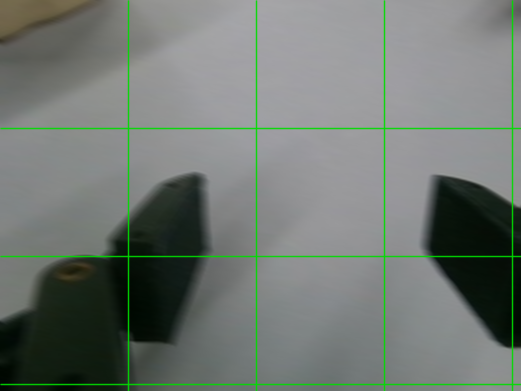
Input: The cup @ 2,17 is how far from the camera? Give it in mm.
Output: approx. 134 millimeters
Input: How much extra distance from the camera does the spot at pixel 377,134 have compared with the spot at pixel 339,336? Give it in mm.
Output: approx. 46 millimeters
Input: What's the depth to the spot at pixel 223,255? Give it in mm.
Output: approx. 142 millimeters
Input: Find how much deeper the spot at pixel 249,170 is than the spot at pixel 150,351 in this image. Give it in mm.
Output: approx. 37 millimeters
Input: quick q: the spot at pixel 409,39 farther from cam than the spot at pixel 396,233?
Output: yes
